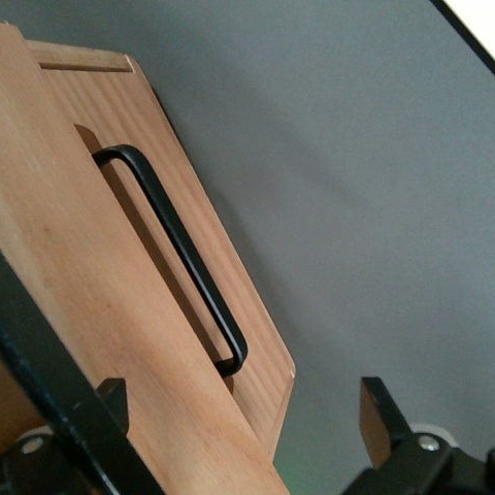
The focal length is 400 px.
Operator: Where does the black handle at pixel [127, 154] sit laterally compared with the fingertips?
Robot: 73 mm left
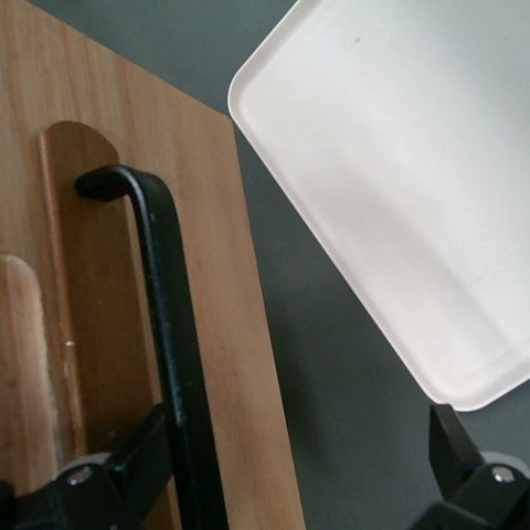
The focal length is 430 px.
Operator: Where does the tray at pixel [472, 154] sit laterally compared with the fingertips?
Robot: 125 mm right
